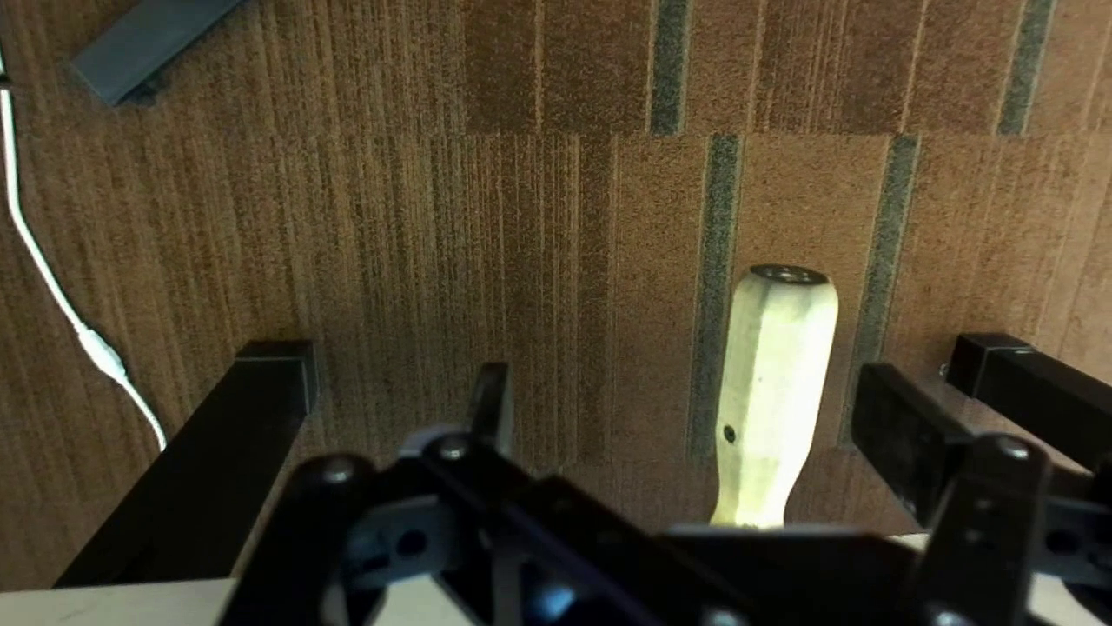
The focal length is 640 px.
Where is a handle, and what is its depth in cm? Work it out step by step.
Position in the image: (777, 392)
Edges: (720, 392), (819, 404)
Size in pixels = sqrt((819 - 720)^2 + (404 - 392)^2) = 100 px
Physical size ≈ 3.4 cm
Depth = focal length * physical size / size in pixels = 640 * 3.4 / 100 = 21.8 cm
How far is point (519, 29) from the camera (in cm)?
89.1
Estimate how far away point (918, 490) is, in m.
0.133
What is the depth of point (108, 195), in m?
0.900
